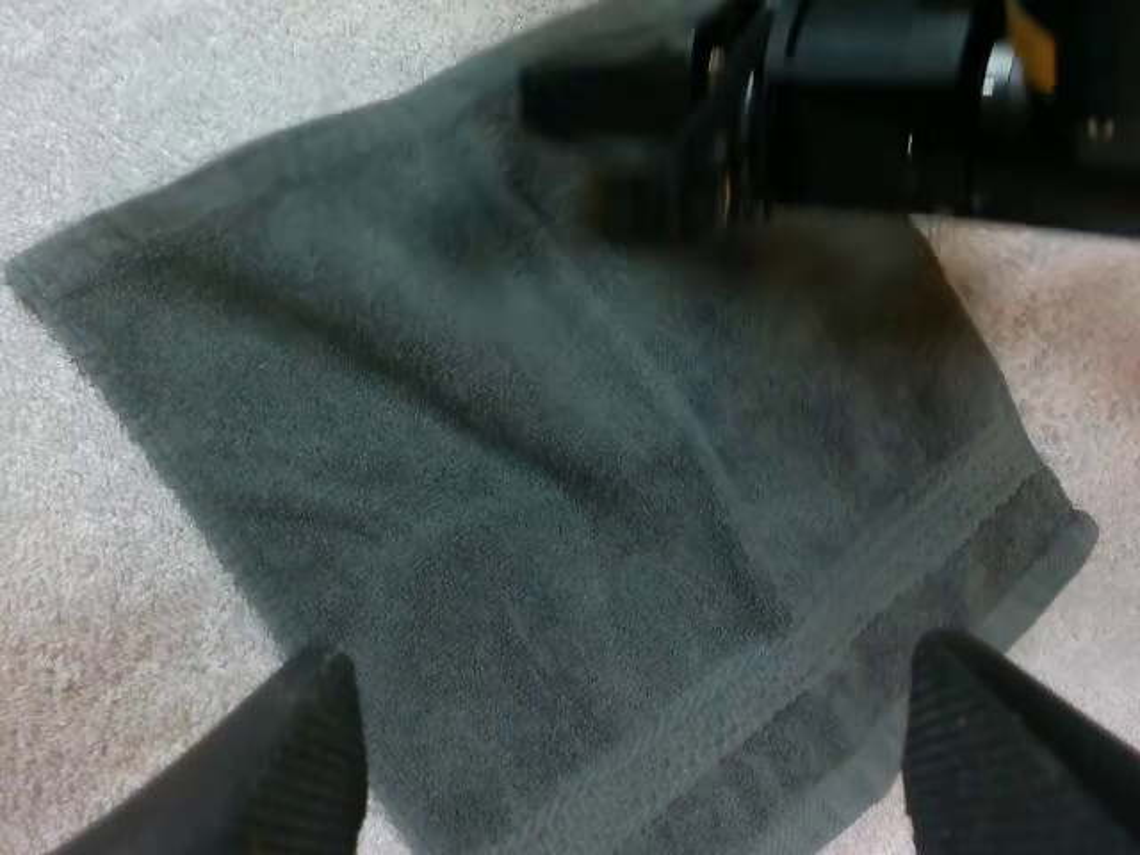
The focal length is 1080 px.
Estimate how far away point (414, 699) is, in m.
0.32
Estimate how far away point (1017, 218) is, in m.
0.27
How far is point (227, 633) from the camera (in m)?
0.30
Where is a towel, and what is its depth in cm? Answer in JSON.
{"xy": [627, 515], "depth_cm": 35.4}
